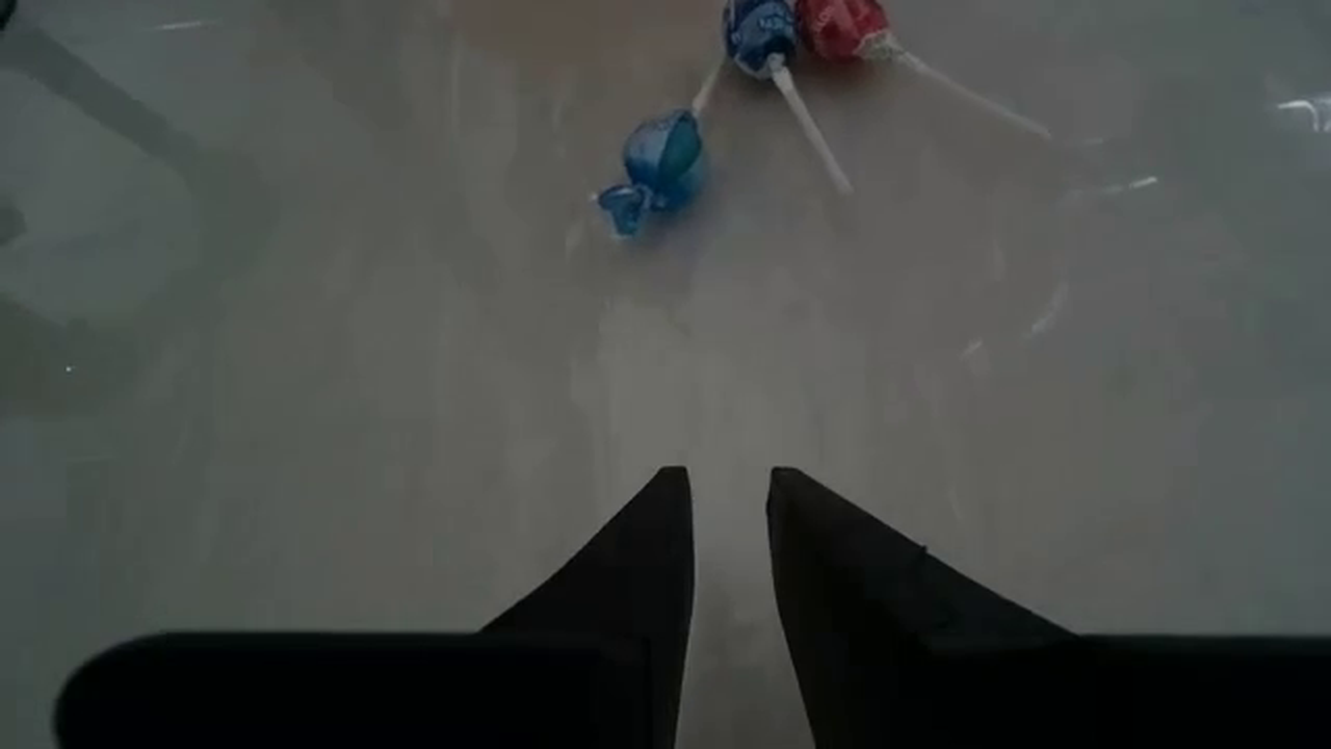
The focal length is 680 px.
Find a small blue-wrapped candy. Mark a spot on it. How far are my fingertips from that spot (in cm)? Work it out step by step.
Where the fingertips would meet: pixel (737, 494), depth ≈ 10.9 cm
Small blue-wrapped candy: pixel (662, 146), depth ≈ 16.0 cm
Forward = object depth - fingertip depth = 16.0 - 10.9 = 5.1 cm
Right of the fingertips ≈ -1.3 cm
Down from the fingertips ≈ -7.3 cm
Total distance = √(forward² + right² + down²) = √(5.1² + (-1.3)² + (-7.3)²) = 9.0 cm
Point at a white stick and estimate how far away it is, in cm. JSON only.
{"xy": [783, 80], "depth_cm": 18.3}
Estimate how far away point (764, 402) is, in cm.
14.4
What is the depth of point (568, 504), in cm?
14.1
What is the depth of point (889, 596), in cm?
6.4
